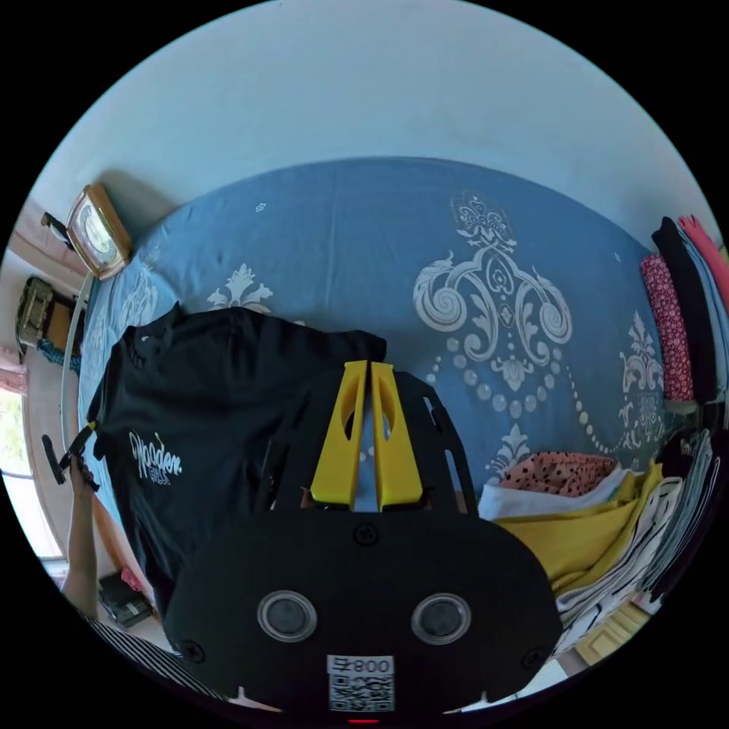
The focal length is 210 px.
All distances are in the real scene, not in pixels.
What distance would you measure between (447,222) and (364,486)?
429 mm

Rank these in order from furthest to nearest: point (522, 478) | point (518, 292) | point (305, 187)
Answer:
point (305, 187), point (518, 292), point (522, 478)

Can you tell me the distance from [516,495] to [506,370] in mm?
161

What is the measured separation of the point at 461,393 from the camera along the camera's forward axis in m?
0.260

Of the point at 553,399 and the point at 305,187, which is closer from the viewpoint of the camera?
the point at 553,399

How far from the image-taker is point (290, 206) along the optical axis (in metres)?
0.336

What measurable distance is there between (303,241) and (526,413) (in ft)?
1.455

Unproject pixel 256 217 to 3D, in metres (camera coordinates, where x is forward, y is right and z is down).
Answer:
(0.344, -0.237, -0.321)

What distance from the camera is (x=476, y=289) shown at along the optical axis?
0.913 feet

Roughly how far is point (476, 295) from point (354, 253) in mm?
198

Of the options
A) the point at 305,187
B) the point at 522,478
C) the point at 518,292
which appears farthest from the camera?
the point at 305,187

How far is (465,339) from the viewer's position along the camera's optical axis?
27.0cm

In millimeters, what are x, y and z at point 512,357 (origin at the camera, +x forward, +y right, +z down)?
(258, 203, -18)

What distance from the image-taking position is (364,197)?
32.2 cm

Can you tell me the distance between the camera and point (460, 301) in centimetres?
27.8

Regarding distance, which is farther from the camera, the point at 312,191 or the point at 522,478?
the point at 312,191

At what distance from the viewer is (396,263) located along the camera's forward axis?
0.296m

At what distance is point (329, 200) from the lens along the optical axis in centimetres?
32.8

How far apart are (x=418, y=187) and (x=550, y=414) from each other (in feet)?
1.499

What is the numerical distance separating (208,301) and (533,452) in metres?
0.603

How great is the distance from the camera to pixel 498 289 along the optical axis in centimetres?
27.5

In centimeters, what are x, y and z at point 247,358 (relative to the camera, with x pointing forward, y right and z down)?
(28.7, -18.0, -1.8)
